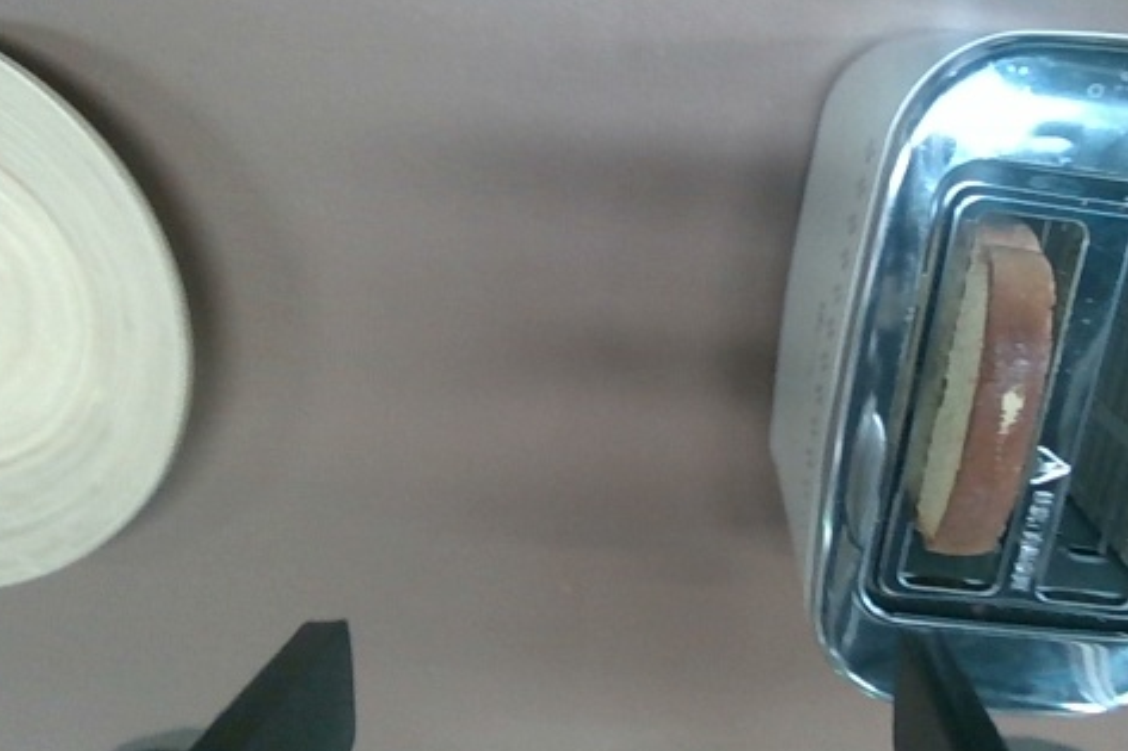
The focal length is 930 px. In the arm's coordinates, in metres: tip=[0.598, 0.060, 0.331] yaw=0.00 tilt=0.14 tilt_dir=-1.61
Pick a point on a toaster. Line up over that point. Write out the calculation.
Toaster: at (866, 337)
Going straight down, the gripper lands at: (671, 269)
Offset right in the image ≈ 0.070 m
Offset up in the image ≈ 0.012 m (measured parallel to the ground, though from here the point appears below the landing spot)
Image right, in the arm's axes = (cos(yaw), sin(yaw)) = (cos(0.00), sin(0.00)) = (1.000, 0.000)
Image up, in the arm's axes = (-sin(yaw), cos(yaw)) = (0.000, 1.000)
Move = offset right × image right + offset up × image up = 0.070 × (1.000, 0.000) + 0.012 × (0.000, 1.000) = (0.070, 0.012) m
Goal = tip + move = (0.598, 0.060) + (0.070, 0.012) = (0.668, 0.072) m
Length of the move = √(0.070² + 0.012²) = 0.071 m
Lined up before moving (within 0.02 m)? 0.071 ≥ 0.02, so no
